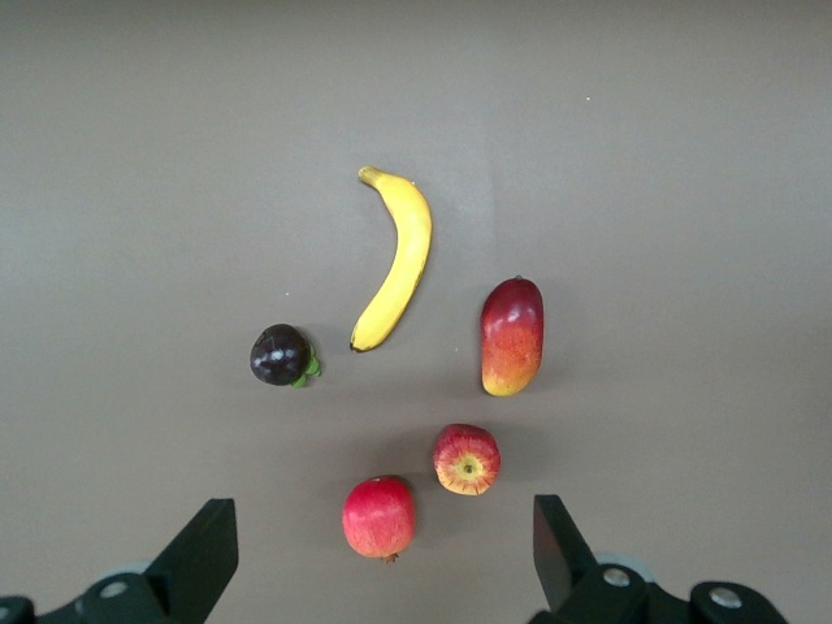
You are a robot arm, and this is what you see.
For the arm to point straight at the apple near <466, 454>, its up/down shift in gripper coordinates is 10.0 centimetres down.
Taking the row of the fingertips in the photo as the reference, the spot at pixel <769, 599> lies below it.
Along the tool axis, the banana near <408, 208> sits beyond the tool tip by 35.2 centimetres.
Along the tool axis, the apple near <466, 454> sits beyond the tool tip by 32.2 centimetres.
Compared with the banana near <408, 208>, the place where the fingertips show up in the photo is lower.
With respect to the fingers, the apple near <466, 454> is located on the right.
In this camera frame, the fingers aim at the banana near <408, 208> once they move up.
